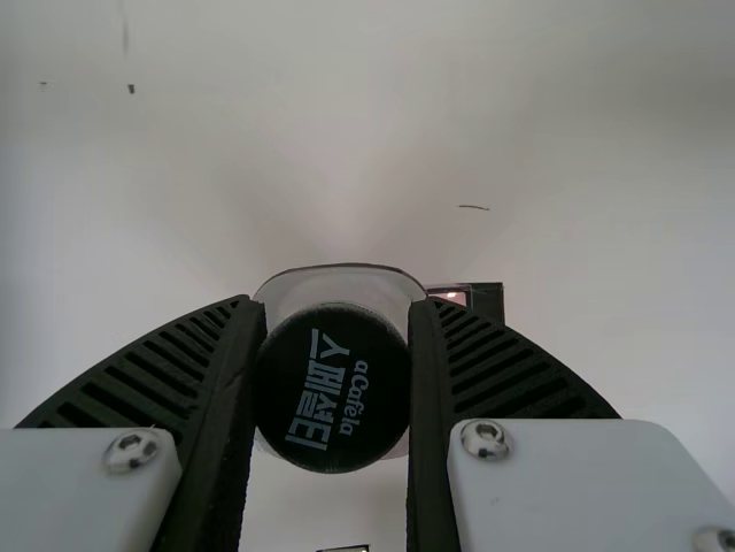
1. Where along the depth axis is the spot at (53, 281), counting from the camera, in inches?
Somewhere near 12.0 inches.
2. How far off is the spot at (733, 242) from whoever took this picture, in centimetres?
It's about 35.2 centimetres away.
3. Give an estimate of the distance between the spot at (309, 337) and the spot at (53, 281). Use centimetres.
The distance is about 28.3 centimetres.
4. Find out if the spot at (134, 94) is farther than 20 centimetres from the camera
Yes.
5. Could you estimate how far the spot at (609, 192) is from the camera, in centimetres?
34.4 centimetres or so.
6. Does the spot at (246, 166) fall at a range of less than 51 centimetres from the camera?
Yes.
